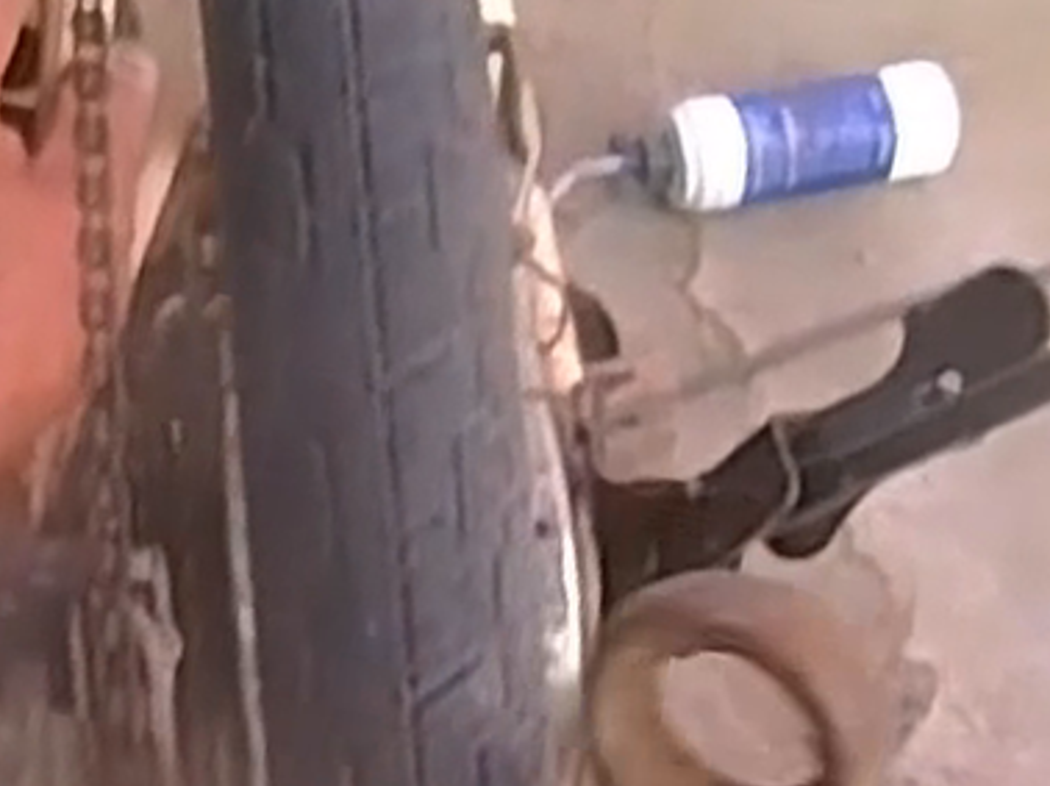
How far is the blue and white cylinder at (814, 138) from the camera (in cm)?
115.3
